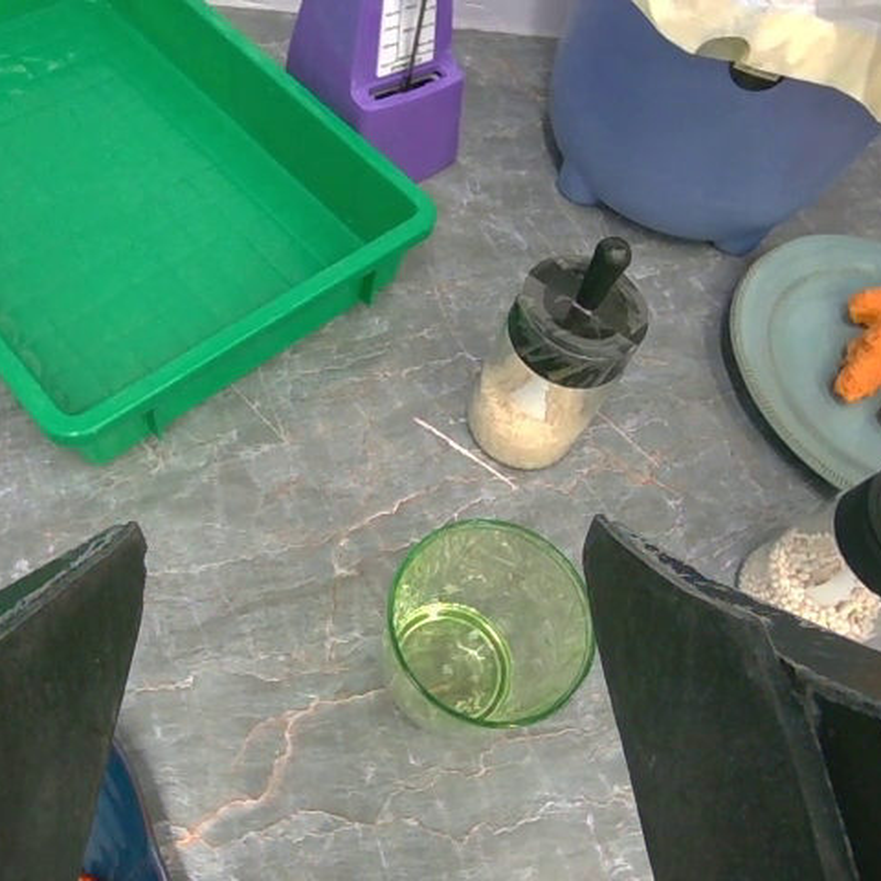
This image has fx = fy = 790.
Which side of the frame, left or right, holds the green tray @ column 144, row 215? left
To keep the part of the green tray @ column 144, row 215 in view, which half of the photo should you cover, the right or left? right
